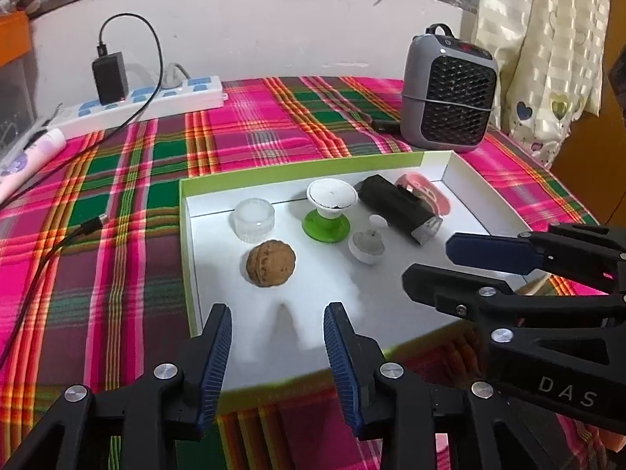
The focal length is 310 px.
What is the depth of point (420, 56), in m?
0.245
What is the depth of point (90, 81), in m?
0.433
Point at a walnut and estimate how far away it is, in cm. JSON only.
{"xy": [270, 262], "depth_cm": 16.8}
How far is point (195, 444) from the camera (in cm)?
11.8
